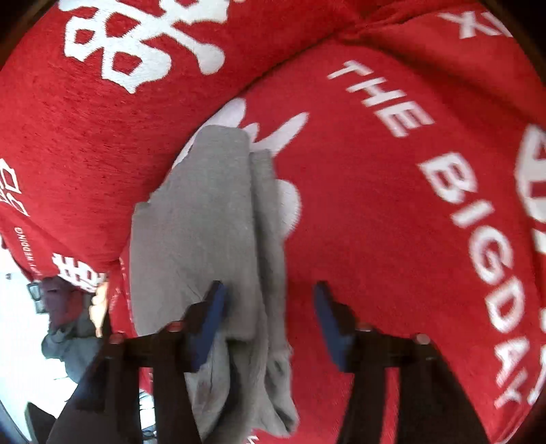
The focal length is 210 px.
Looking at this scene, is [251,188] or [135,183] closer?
[251,188]

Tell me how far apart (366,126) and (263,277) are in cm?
13.5

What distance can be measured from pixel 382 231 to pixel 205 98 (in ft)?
0.654

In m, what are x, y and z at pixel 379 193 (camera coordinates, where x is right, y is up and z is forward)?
(0.073, 0.025, 0.121)

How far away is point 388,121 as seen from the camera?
0.389 feet

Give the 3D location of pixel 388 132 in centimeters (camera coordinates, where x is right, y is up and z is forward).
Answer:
(8.6, 7.1, 11.9)

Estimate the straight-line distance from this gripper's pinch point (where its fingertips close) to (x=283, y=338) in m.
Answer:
0.044

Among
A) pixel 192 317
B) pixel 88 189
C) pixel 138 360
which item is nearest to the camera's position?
pixel 138 360

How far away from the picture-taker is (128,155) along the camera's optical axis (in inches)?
7.96

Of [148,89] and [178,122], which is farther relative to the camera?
[178,122]

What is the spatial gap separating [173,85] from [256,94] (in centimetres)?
9.1

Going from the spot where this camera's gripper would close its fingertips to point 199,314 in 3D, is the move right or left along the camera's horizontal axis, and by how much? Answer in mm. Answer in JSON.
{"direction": "left", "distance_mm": 33}

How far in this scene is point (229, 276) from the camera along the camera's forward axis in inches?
5.64

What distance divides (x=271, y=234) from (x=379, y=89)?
148 mm

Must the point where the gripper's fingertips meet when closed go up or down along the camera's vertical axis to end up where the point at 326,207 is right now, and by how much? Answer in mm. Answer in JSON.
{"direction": "up", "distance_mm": 54}

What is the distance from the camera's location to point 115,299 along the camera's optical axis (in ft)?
1.954

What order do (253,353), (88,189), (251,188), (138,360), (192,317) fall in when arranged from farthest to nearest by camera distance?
(88,189) → (251,188) → (253,353) → (192,317) → (138,360)

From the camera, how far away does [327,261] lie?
13.7 cm

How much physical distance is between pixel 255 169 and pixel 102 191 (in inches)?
9.54

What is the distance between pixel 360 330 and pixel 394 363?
22 mm

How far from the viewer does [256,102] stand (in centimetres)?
19.5

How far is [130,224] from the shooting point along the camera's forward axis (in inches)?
14.20

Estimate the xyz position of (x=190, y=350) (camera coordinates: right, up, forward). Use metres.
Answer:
(-0.030, -0.046, 0.069)

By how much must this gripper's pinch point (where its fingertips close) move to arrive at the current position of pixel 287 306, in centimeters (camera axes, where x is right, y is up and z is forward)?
(1.4, -1.8, 1.7)

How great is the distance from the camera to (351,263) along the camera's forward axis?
12.8cm

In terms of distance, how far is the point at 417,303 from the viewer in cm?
9.7

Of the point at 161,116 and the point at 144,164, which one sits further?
the point at 144,164
